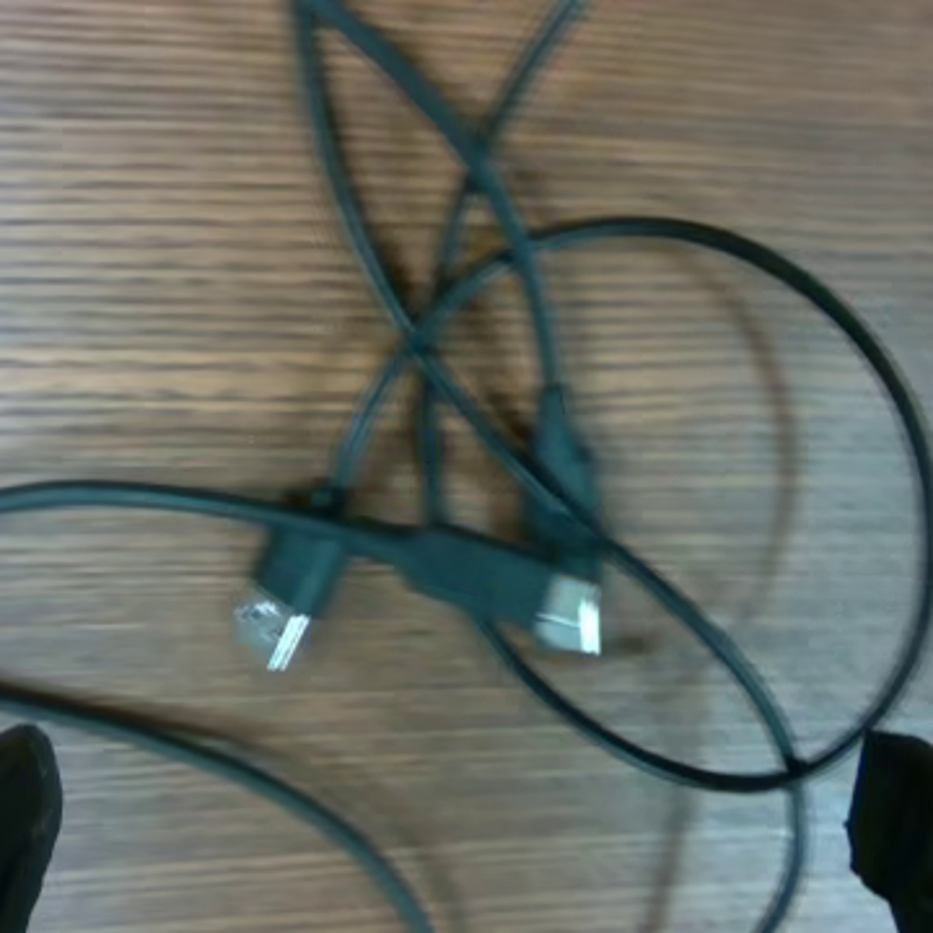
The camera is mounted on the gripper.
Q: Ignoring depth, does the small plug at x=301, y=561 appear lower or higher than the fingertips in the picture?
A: In the picture, the small plug at x=301, y=561 appears higher than the fingertips.
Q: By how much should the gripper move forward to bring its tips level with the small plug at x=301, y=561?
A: That'd be 2.2in.
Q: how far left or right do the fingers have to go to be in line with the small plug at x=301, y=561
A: Around 1.2in to the left.
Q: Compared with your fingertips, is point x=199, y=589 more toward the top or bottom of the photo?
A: Point x=199, y=589 is nearer the top of the photo than the fingertips.
